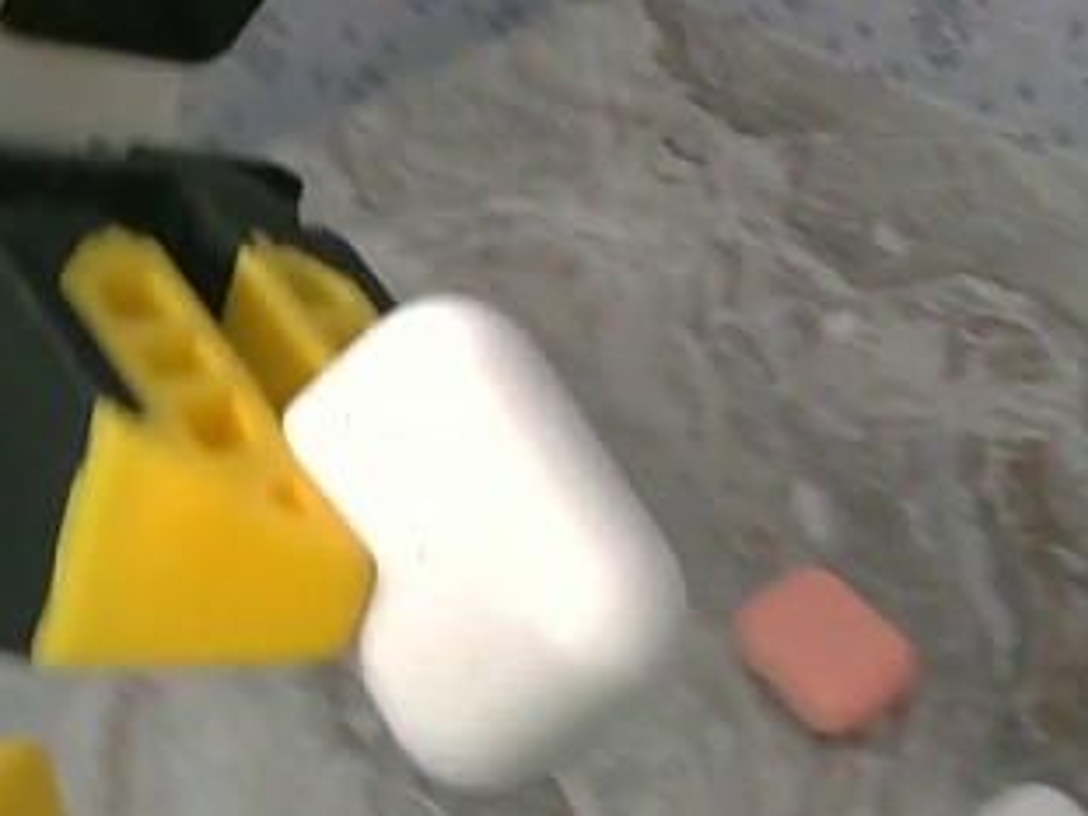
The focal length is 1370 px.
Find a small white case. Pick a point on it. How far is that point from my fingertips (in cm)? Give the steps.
Where the fingertips would meet: at (679, 791), depth ≈ 9.4 cm
Small white case: at (530, 607), depth ≈ 15.9 cm
Forward = object depth − fingertip depth = 15.9 − 9.4 = 6.5 cm
Right of the fingertips ≈ -1.7 cm
Down from the fingertips ≈ 0.3 cm
Distance = √(forward² + right² + down²) = √(6.5² + (-1.7)² + 0.3²) = 6.7 cm
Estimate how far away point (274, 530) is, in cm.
16.8
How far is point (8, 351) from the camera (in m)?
0.177
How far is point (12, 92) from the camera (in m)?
0.199
